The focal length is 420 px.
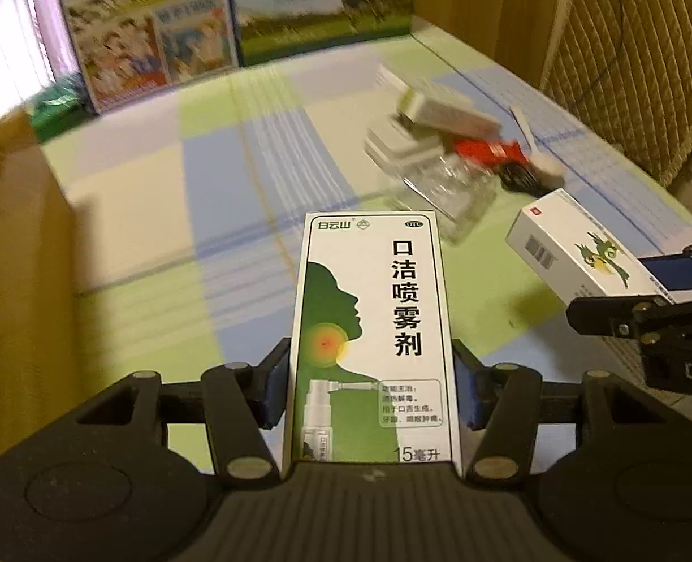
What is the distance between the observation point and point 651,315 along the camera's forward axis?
0.13 metres

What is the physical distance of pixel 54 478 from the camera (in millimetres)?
52

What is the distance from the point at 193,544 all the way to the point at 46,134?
0.62m

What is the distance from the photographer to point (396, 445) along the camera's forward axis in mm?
121

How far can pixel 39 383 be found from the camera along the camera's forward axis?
19.6 cm

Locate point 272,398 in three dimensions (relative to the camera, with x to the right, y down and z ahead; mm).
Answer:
(-21, 33, 114)

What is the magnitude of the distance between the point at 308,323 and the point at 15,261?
8.35 inches

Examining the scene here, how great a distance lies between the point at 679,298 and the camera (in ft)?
0.54

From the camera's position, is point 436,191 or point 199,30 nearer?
point 436,191

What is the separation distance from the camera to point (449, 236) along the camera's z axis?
33.6 cm

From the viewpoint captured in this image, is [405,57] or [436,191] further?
[405,57]

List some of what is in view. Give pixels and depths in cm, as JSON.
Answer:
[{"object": "quilted chair", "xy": [642, 65], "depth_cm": 61.8}, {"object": "green-and-white throat spray box", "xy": [373, 324], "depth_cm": 14.4}]

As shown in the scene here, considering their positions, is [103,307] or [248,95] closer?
[103,307]

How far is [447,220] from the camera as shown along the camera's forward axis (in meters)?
0.35

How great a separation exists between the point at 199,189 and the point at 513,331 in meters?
0.31

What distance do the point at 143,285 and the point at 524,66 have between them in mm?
1038

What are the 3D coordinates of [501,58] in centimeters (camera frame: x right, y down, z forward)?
(37.7, -54.0, 87.7)

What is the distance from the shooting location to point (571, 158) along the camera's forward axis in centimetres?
39.6
